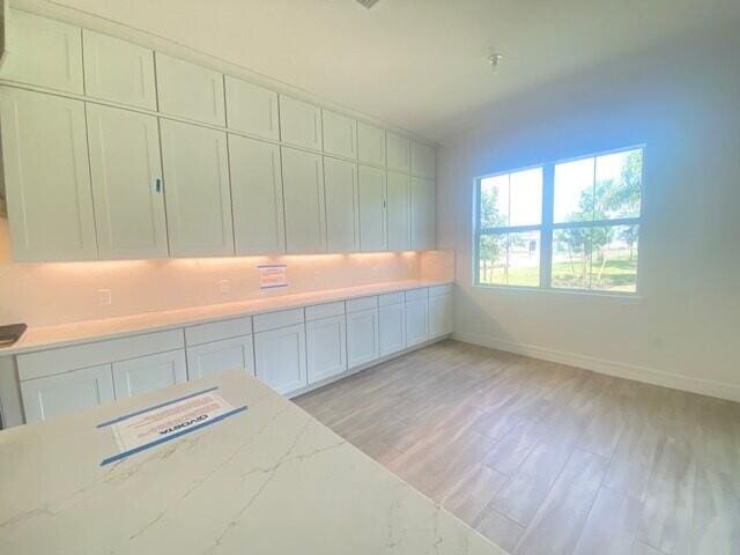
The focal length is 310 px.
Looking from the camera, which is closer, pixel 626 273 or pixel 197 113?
pixel 197 113

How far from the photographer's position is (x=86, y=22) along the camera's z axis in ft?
6.54

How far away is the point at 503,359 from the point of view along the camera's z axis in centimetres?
380

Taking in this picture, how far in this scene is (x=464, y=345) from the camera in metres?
4.38

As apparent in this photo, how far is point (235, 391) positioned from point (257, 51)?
2.50m

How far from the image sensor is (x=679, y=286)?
287cm

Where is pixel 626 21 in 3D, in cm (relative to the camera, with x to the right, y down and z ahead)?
(176, -176, 213)

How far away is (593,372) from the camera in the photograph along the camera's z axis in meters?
3.34

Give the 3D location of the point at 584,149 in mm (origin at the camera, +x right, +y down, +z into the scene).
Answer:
(2274, -1355, 3301)

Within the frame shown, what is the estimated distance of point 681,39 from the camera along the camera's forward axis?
2348 mm

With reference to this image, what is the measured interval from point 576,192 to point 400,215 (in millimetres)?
2016

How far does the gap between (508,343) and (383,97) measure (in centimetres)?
330

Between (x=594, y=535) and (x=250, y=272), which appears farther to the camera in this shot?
(x=250, y=272)

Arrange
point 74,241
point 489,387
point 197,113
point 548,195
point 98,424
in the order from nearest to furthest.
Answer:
point 98,424
point 74,241
point 197,113
point 489,387
point 548,195

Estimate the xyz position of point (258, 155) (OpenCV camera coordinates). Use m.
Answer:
(-1.01, -1.10, 2.82)

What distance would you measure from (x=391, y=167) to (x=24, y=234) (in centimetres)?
339

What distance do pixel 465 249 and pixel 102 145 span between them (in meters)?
3.97

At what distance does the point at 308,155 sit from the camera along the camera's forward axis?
3.16 m

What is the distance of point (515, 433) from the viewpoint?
2.29 metres

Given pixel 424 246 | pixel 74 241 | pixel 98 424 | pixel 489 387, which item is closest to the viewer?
pixel 98 424

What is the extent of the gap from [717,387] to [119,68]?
5.36 m

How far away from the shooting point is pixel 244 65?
2.53 metres

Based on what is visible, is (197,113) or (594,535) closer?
(594,535)
